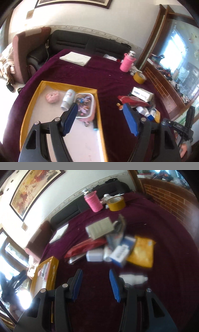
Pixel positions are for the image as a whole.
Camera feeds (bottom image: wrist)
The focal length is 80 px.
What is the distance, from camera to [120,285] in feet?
0.240

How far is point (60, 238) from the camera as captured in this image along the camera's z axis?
1.693 feet

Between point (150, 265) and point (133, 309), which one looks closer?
point (133, 309)

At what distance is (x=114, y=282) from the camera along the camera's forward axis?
0.082 meters

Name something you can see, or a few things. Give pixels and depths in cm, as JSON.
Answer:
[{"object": "yellow packet", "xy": [142, 252], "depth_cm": 15.7}, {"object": "flat red soft pouch", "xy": [85, 247], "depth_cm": 22.8}]

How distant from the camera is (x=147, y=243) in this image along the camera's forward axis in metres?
0.158

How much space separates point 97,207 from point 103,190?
1029 millimetres

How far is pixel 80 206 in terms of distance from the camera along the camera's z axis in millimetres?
1236

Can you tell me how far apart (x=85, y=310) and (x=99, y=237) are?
0.208m

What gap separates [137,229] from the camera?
22.3 centimetres

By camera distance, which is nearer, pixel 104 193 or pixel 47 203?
pixel 104 193

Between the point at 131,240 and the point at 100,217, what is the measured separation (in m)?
0.276

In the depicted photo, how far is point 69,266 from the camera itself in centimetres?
29.0

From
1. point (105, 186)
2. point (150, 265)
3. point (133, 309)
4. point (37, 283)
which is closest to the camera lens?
point (133, 309)

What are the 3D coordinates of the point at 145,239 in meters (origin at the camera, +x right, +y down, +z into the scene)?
(0.128, -0.032, 0.165)

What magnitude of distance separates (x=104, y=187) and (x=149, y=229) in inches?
54.42

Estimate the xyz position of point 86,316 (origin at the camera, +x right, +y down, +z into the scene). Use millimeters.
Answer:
(-24, 165, 145)

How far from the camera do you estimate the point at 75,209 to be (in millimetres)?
1288
